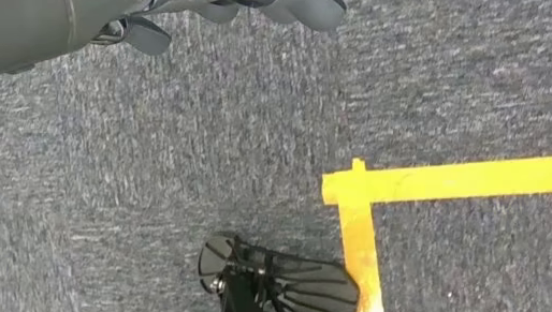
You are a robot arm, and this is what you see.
Tell me the distance from the viewpoint to point column 345, row 135. (in centimeters) Round it.
Answer: About 49 cm.
is the camera less than 30 cm away from point column 18, row 187
Yes or no?
Answer: No.
Report the depth value at the carpet at column 470, row 11. (in centimeters) Round it. Answer "not visible" if you can't see it.
Answer: About 46 cm.
